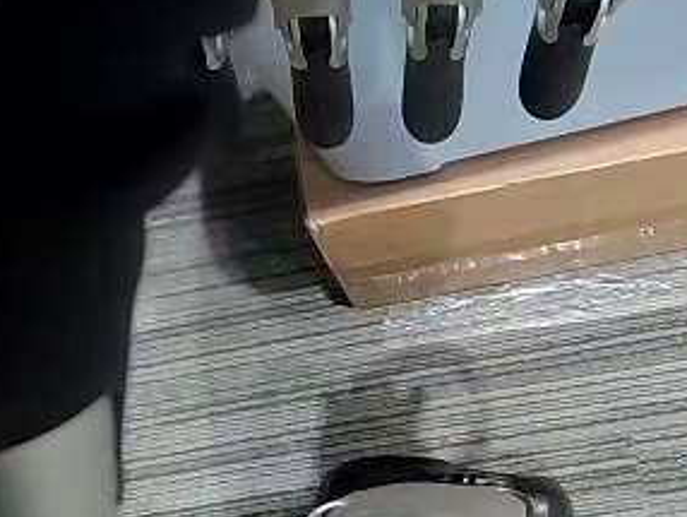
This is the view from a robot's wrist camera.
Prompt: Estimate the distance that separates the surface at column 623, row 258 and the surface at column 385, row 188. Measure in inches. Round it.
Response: 11in

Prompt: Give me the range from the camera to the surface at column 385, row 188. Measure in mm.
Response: 376mm

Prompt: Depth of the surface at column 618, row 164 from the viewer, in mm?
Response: 368mm

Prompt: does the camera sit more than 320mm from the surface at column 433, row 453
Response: Yes

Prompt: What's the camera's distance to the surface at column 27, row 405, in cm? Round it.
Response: 7cm

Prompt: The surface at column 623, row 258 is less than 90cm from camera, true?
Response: Yes

